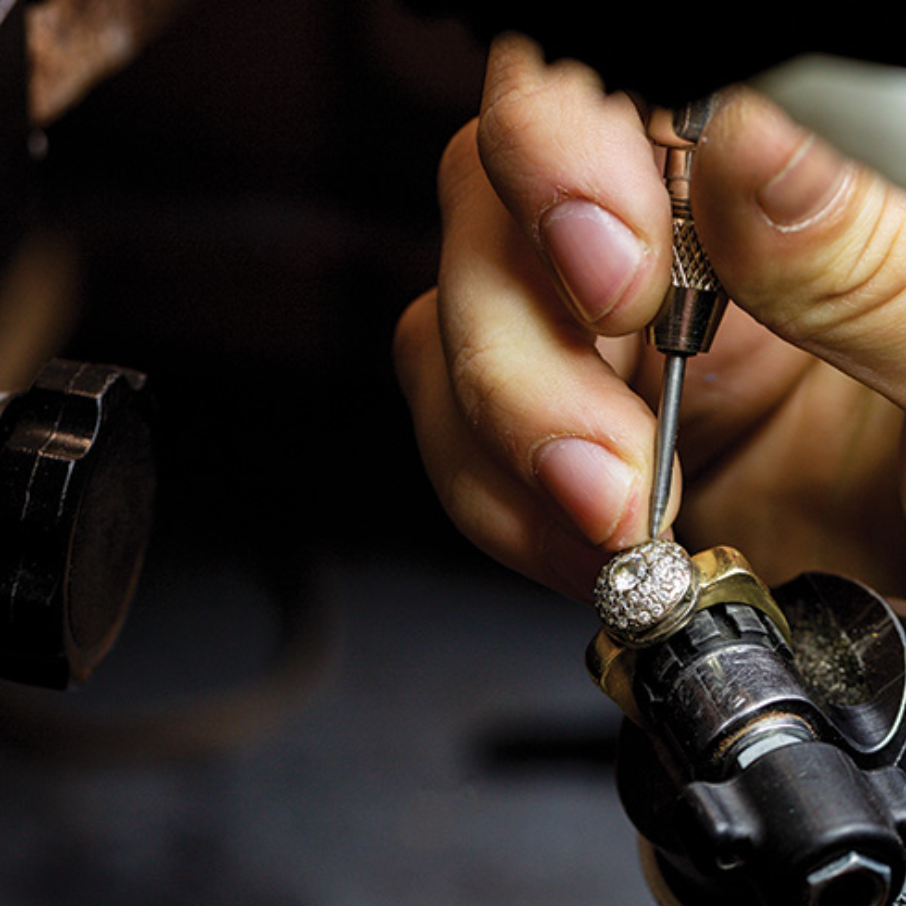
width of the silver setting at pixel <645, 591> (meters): 0.014
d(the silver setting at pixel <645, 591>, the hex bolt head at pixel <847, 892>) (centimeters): 4.5
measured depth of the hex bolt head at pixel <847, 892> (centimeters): 20.0
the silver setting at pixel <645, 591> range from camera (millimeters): 223
